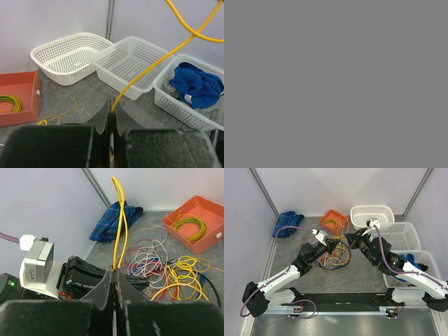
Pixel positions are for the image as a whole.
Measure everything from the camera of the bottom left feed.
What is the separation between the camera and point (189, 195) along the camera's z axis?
666mm

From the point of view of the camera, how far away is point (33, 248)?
0.196m

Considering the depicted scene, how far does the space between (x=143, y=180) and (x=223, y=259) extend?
18.40 inches

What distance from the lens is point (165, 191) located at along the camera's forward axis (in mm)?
711

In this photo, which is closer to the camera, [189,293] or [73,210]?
[189,293]

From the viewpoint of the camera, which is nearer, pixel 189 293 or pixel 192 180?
pixel 189 293

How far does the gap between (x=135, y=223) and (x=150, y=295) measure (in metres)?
0.397

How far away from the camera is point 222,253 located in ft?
1.690

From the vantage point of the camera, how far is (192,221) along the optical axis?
0.638 meters

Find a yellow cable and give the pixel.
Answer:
(120, 220)

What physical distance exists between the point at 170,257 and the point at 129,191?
419 mm

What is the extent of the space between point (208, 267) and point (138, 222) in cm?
40.6

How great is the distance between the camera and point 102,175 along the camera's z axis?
0.818 metres

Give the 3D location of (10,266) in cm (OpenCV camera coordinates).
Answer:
(-41.0, 5.9, 65.7)

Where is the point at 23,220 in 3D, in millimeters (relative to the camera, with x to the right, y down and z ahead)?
(-363, -130, 666)

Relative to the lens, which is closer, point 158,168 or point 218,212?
point 218,212

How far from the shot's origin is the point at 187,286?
0.512 m

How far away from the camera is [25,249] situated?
0.208 metres
